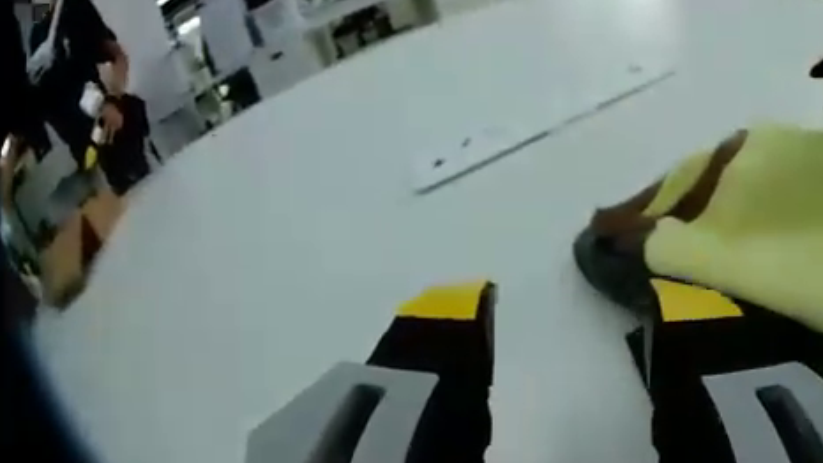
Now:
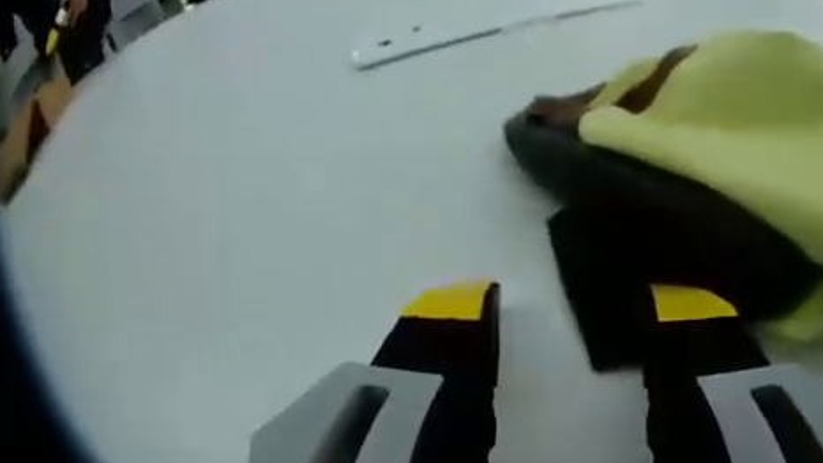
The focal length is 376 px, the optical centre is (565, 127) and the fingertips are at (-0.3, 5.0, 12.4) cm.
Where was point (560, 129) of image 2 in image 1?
[629, 257]
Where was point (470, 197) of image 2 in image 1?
[550, 315]
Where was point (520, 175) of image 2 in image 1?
[594, 293]
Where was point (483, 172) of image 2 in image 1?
[559, 292]
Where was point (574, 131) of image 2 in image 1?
[642, 260]
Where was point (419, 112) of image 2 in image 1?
[487, 236]
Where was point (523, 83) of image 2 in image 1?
[580, 191]
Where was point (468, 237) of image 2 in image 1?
[551, 351]
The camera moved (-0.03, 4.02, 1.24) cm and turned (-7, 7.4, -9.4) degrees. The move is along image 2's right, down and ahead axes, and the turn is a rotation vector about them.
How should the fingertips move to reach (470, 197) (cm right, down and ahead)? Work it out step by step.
In image 1: (550, 315)
Lens distortion: too large to triangulate
Estimated depth ≈ 17.5 cm
Right of the camera ≈ -4.6 cm
Down from the camera ≈ 3.3 cm
Offset = (right, down, depth) - fingertips = (-4.6, 3.3, 17.5) - (-0.3, 5.0, 12.4) = (-4.3, -1.7, 5.1) cm
Between the fingers? no
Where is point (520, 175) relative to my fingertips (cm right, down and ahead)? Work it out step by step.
In image 1: (594, 293)
Lens distortion: too large to triangulate
Estimated depth ≈ 18.7 cm
Right of the camera = (x - centre x) × depth / focal length = (520 - 565) × 18.7 / 376 = -2.2 cm
Down from the camera = (y - centre y) × depth / focal length = (175 - 127) × 18.7 / 376 = 2.4 cm
Offset = (right, down, depth) - fingertips = (-2.2, 2.4, 18.7) - (-0.3, 5.0, 12.4) = (-1.9, -2.6, 6.3) cm
Between the fingers? no
